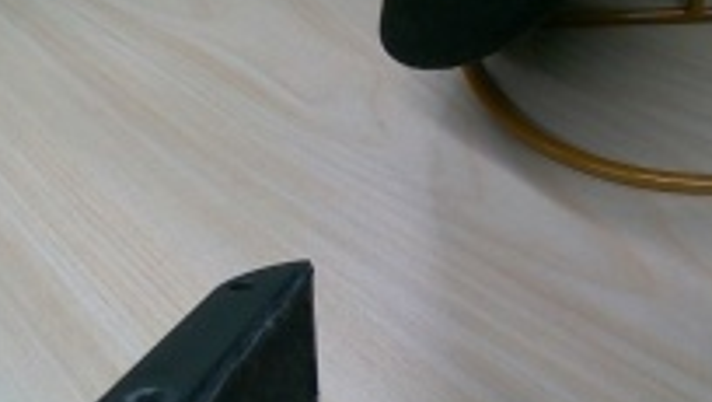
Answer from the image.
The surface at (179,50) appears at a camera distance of 0.292 m.
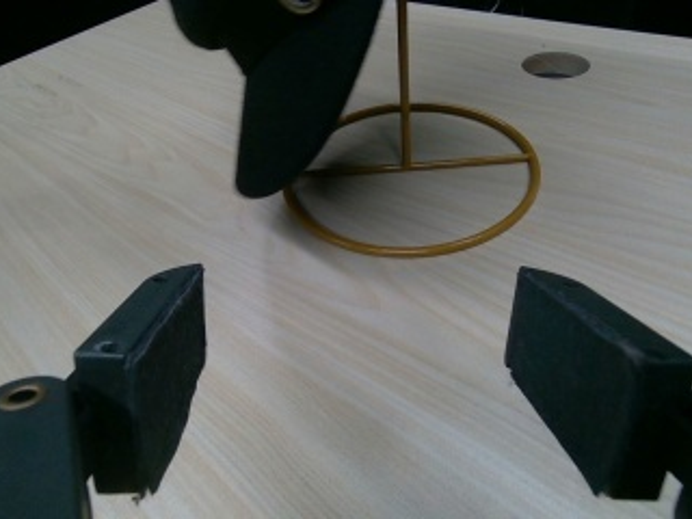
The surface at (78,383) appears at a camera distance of 0.064 m.
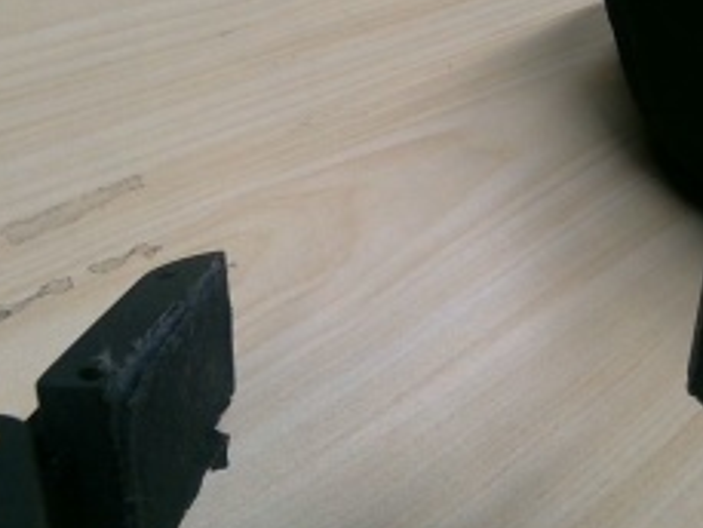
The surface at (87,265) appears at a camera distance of 0.180 m.
